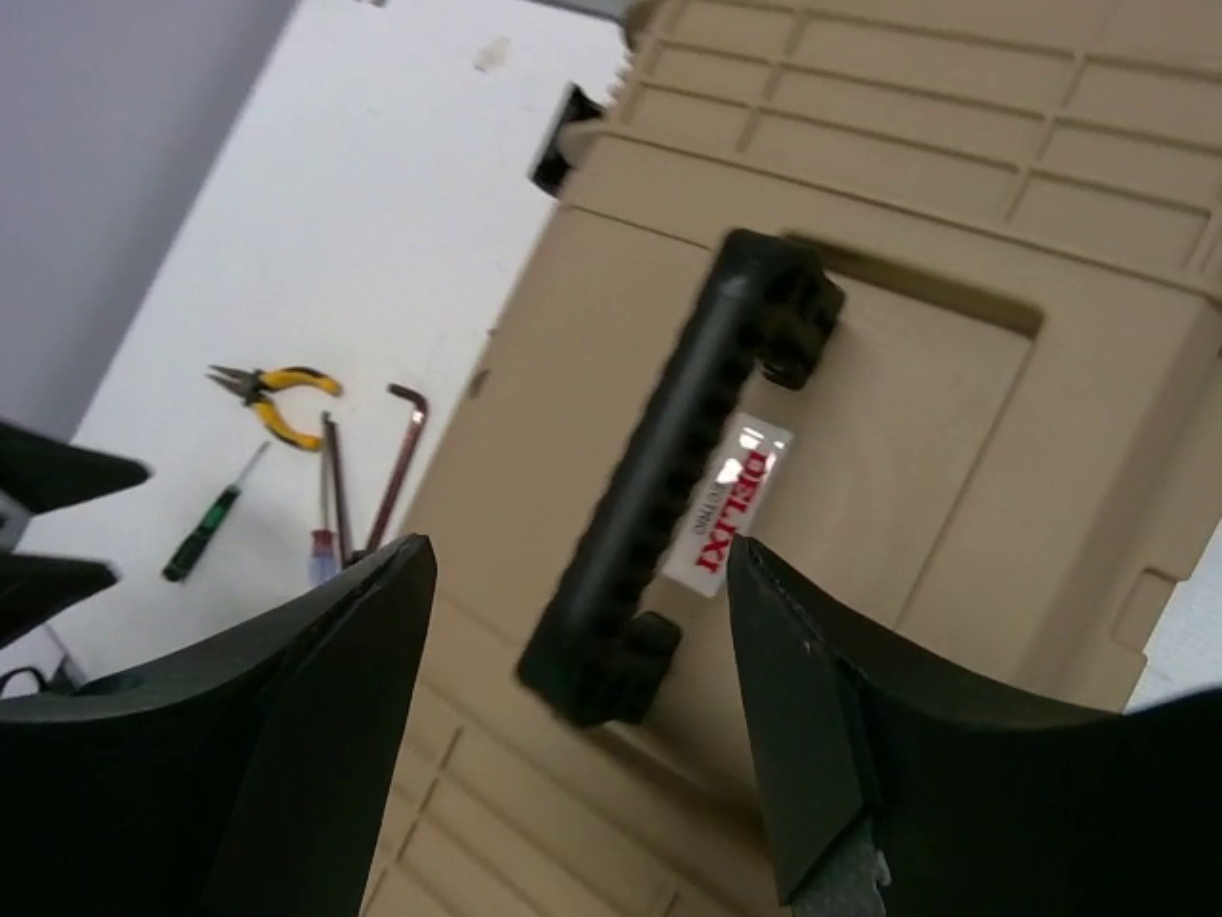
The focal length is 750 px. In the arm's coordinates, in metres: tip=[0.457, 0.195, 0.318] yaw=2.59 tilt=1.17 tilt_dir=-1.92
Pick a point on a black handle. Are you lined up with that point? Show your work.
Black handle: at (596, 660)
Spot straight below the gripper: (722, 589)
Error right in the picture ≈ -0.020 m
Error up in the picture ≈ -0.021 m
Picture right, in the arm's axes = (cos(yaw), sin(yaw)) = (cos(2.59), sin(2.59)) = (-0.852, 0.524)
Picture up, in the arm's axes = (-sin(yaw), cos(yaw)) = (-0.524, -0.852)
Move = error right × picture right + error up × picture up = -0.020 × (-0.852, 0.524) + (-0.021) × (-0.524, -0.852) = (0.028, 0.007) m
Target = tip + move = (0.457, 0.195) + (0.028, 0.007) = (0.485, 0.202) m
Length of the move = √(0.028² + 0.007²) = 0.029 m
Lined up (within 0.02 m)? 0.029 ≥ 0.02, so no
